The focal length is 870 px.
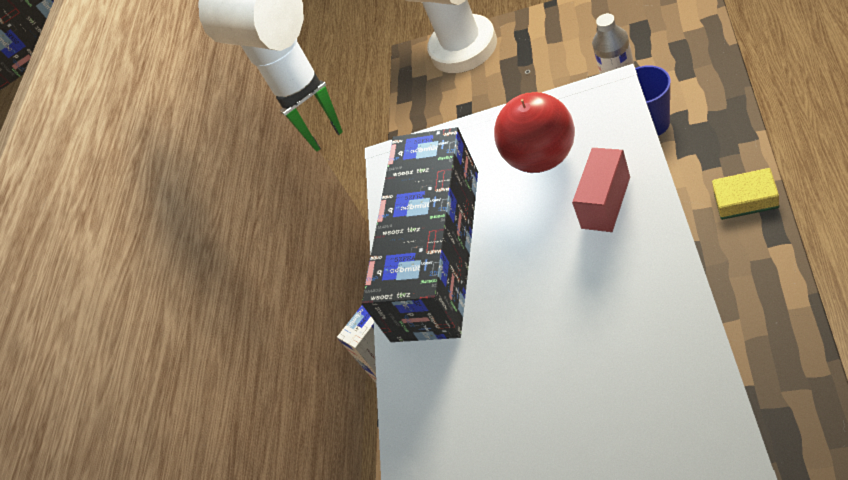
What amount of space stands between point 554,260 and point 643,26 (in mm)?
954

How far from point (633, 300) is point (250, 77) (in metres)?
1.274

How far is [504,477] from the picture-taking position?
71.1cm

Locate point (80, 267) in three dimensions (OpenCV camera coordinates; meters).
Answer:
(-0.473, 0.038, 1.194)

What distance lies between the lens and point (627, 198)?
0.830 metres

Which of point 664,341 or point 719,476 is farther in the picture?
point 664,341

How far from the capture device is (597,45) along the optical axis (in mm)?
1479

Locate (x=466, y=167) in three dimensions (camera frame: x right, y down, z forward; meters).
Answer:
(0.043, -0.073, 0.874)

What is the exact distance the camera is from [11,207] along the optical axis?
109.1 cm

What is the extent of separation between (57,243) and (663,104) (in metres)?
0.937

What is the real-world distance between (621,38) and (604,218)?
75.9cm

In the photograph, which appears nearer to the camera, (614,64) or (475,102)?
(614,64)

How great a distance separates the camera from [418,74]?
1.767 metres

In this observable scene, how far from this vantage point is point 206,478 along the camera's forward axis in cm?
138.0

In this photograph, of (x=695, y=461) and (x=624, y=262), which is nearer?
(x=695, y=461)

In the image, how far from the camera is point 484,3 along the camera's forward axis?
2802 mm

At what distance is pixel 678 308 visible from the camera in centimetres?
74.5
